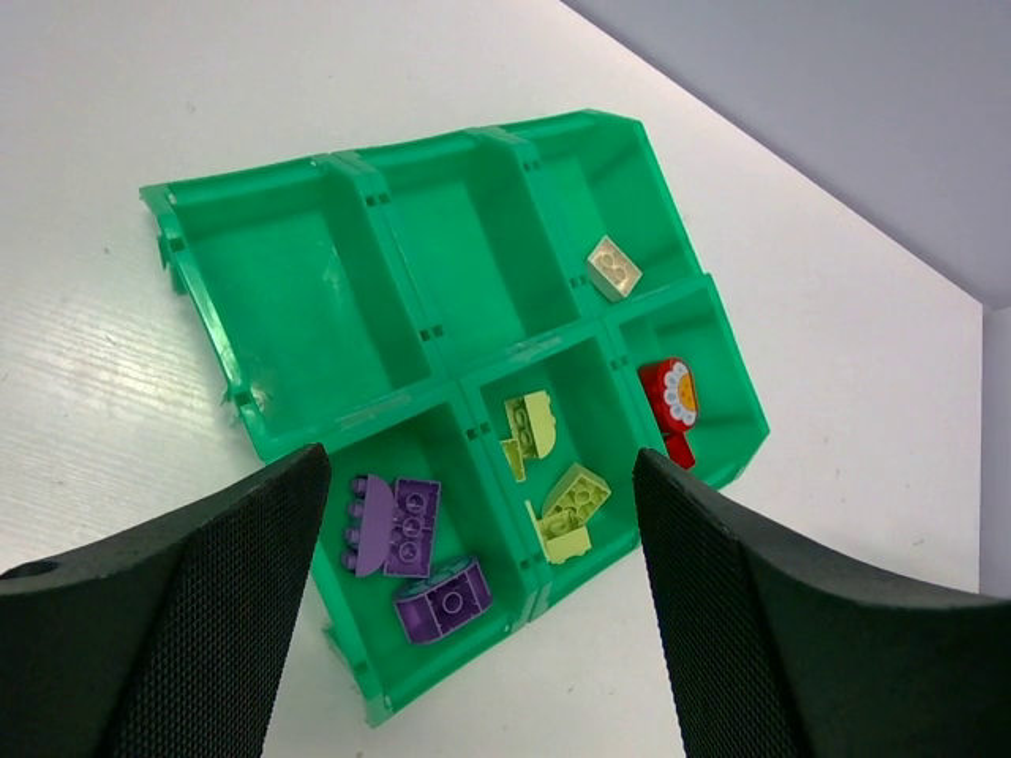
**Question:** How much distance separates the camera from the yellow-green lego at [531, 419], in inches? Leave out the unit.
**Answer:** 17.7

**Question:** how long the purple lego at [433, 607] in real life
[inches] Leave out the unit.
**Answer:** 2.3

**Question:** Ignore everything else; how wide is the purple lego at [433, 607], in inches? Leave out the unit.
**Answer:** 1.5

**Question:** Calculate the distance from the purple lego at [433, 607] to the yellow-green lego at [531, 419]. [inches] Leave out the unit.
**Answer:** 5.7

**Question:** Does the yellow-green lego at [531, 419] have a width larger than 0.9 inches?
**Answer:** Yes.

